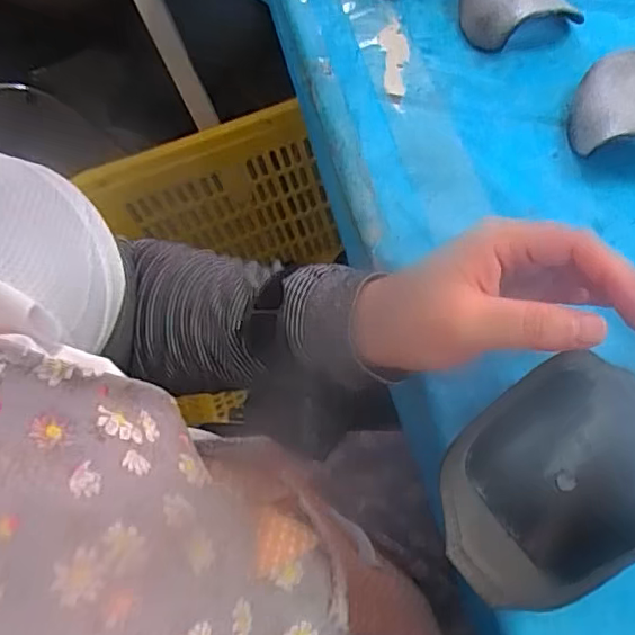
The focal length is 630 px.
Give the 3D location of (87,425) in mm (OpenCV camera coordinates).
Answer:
(-89, 42, 276)

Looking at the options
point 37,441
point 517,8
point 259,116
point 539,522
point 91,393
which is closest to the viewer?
point 37,441

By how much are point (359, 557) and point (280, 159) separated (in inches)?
31.17

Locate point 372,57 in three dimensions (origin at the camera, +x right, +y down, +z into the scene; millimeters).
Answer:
(48, -216, 515)

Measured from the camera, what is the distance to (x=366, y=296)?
31.5 cm

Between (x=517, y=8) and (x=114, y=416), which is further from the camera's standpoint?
(x=517, y=8)

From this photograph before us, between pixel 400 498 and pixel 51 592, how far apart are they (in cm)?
36.1

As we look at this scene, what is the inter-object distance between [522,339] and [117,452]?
17.4 centimetres

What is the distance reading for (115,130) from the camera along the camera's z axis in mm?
1283

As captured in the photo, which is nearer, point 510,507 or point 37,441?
point 37,441

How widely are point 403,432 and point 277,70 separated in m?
1.148

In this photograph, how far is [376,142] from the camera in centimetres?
46.4

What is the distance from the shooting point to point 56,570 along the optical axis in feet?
0.785

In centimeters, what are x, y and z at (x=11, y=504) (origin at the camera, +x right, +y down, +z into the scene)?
(-9.8, 6.1, 23.4)

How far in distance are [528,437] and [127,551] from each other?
0.189 meters

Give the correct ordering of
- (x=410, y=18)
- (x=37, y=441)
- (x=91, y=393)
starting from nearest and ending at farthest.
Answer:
1. (x=37, y=441)
2. (x=91, y=393)
3. (x=410, y=18)

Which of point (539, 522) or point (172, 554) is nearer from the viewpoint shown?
point (172, 554)

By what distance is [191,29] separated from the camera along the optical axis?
1.486 m

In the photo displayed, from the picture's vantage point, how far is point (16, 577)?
22.9cm

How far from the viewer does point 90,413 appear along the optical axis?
11.00 inches

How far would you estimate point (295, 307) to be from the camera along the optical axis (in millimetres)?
332

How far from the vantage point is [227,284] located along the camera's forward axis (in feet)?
1.276

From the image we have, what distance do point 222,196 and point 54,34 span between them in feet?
1.227
